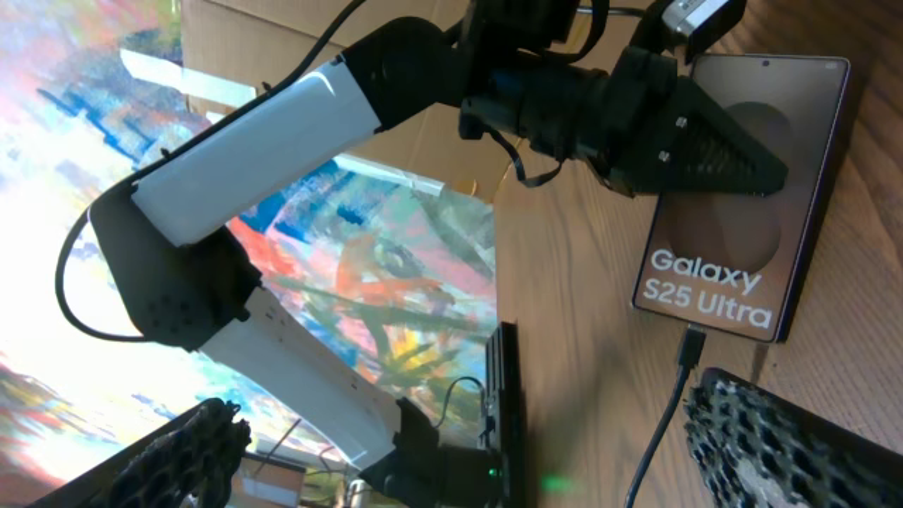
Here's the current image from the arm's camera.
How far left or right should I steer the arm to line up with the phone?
0.16 meters right
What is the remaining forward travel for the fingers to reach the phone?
0.16 meters
